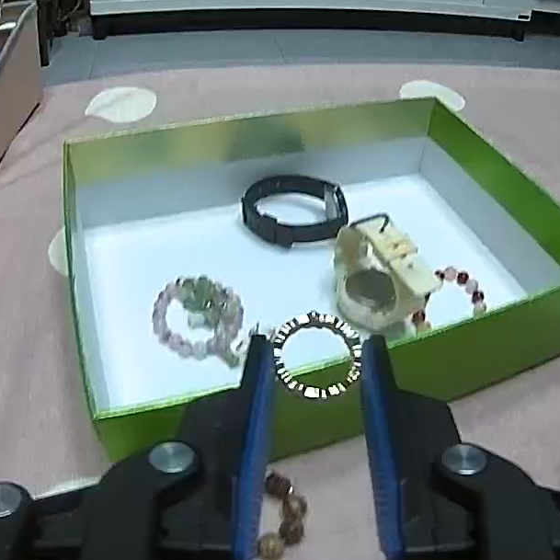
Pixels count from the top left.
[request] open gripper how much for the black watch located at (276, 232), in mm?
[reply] Something like 71 millimetres.
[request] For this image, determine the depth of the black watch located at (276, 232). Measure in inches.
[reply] Looks like 14.6 inches.
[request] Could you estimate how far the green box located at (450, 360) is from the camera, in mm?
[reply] About 254 millimetres from the camera.
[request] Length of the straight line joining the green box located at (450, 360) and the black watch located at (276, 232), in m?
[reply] That's roughly 0.157 metres.
